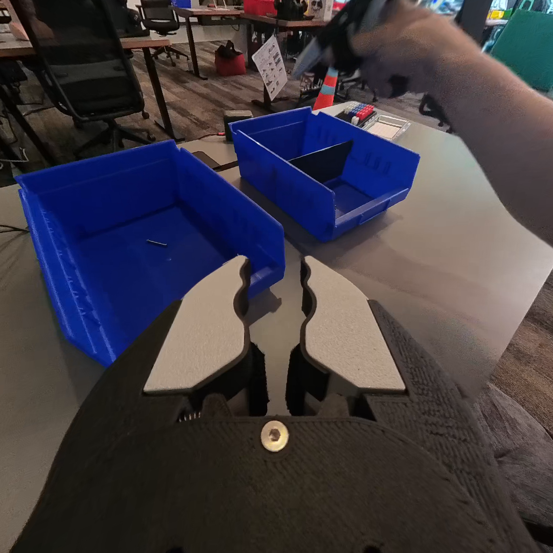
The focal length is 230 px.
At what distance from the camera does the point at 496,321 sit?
315mm

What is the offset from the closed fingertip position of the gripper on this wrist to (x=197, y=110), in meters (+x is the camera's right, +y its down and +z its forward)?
(-0.940, -1.965, 2.616)

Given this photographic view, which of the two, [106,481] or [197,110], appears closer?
[106,481]

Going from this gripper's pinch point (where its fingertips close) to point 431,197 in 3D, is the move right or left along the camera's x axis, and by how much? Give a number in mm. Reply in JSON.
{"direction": "right", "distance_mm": 335}

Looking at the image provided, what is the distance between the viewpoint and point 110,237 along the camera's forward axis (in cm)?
37.8

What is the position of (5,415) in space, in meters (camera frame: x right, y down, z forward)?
(-0.262, 0.134, 0.224)

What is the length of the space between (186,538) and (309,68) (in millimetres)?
419

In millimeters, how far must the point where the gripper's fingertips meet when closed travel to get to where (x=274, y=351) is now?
166

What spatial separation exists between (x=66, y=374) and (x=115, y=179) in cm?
28.3

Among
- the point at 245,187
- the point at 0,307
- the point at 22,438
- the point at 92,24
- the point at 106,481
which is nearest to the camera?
the point at 106,481

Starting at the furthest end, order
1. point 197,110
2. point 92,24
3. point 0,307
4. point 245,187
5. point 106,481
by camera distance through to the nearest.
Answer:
point 197,110, point 92,24, point 245,187, point 0,307, point 106,481

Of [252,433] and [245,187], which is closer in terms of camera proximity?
[252,433]

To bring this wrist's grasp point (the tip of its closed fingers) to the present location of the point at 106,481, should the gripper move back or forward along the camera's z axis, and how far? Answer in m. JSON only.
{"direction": "back", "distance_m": 0.100}

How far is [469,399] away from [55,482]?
340 mm

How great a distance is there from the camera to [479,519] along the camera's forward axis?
0.128ft

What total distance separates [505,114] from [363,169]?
265 millimetres

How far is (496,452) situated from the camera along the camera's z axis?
0.296m

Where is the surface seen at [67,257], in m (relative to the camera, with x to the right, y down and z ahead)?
(-0.247, -0.023, 0.274)

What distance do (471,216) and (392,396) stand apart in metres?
0.559

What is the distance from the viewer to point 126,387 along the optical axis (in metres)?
0.063

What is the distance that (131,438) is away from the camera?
0.172ft

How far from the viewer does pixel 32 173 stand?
0.991 feet

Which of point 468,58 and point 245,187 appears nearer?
point 468,58

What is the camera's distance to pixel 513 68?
1310 millimetres

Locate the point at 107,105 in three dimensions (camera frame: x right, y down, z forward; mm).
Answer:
(-1168, -1182, 1607)

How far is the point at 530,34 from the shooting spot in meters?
1.214

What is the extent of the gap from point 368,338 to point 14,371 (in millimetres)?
365
